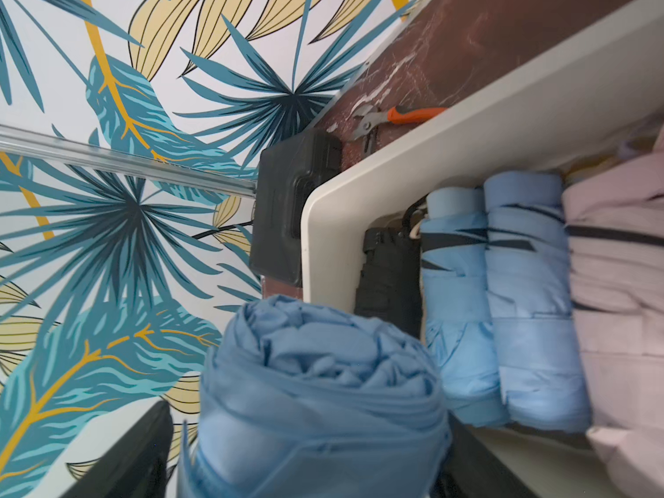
I need to know: is the surface at (204, 118) over 50 in from the camera? -> No
Judging by depth only, is the surface at (201, 353) nearer to the viewer than the surface at (410, 136)? -> No
Does the surface at (116, 182) sit beyond the 50 in mark from the camera? -> No
The surface at (116, 182) from the surface at (134, 463), distance? Give it in inches. -> Roughly 27.6 in.
Based on this photo, what's the distance between the surface at (415, 77) and the surface at (201, 353)? Give it in inches. -> 24.2 in
The surface at (134, 463) — depth? Give it in inches. -> 2.6 in, roughly.
What's the depth of the surface at (415, 77) in this frame? Give it in inches. -> About 15.5 in.
Range to the surface at (42, 366)? Give it in inches. -> Roughly 17.5 in from the viewpoint.
